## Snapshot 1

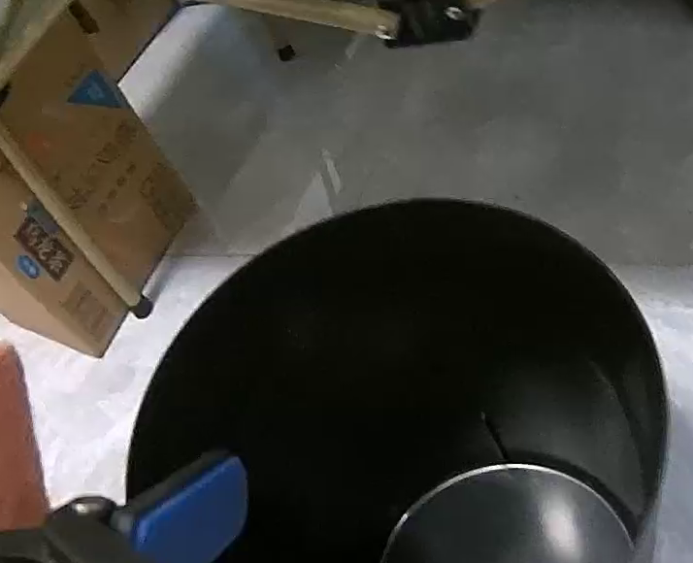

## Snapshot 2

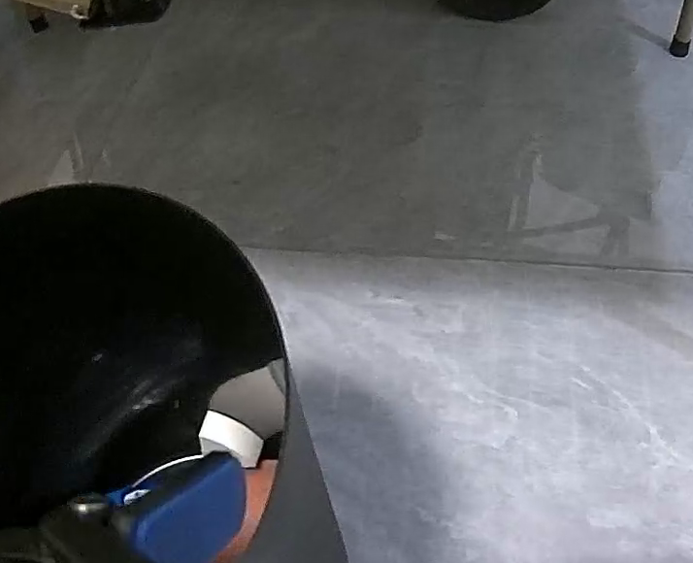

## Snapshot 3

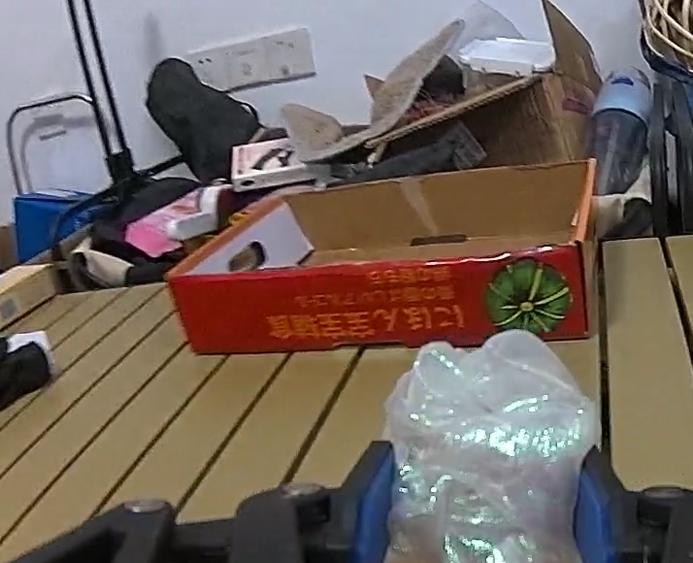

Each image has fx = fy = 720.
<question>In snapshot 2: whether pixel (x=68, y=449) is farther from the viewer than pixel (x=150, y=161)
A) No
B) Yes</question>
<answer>A</answer>
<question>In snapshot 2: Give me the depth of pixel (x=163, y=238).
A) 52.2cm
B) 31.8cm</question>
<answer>B</answer>
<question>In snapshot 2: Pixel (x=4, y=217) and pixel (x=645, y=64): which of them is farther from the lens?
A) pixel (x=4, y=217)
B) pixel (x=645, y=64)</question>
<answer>B</answer>
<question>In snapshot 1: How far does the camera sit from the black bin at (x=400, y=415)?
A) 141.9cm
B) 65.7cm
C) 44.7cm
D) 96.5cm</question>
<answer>C</answer>
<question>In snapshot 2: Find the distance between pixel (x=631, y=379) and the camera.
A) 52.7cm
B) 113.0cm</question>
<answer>A</answer>
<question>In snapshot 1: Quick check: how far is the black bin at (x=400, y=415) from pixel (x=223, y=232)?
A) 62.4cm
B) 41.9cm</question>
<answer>B</answer>
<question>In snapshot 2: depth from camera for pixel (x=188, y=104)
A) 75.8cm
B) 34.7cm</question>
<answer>A</answer>
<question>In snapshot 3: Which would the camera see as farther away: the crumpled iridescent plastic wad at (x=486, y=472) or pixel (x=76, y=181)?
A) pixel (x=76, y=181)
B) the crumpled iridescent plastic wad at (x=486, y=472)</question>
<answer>A</answer>
